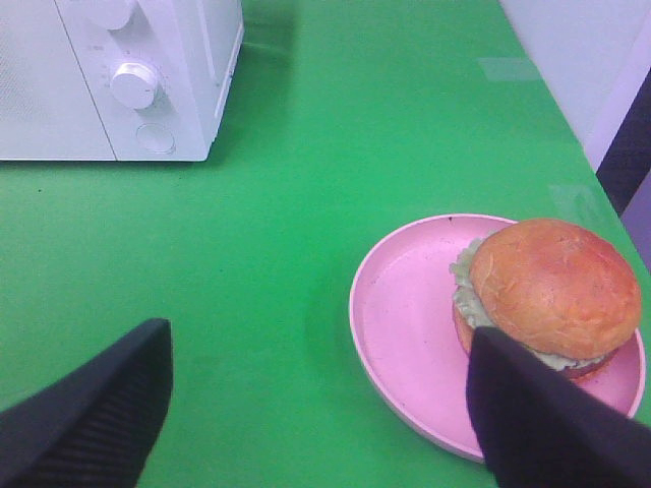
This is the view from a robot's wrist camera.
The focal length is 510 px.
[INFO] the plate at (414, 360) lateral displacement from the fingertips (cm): right: 7.2
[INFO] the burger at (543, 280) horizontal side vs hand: right
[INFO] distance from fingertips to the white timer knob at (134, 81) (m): 0.385
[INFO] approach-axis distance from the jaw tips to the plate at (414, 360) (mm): 221
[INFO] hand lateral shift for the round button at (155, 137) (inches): left: 6.2
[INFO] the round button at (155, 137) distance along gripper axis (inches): 15.5
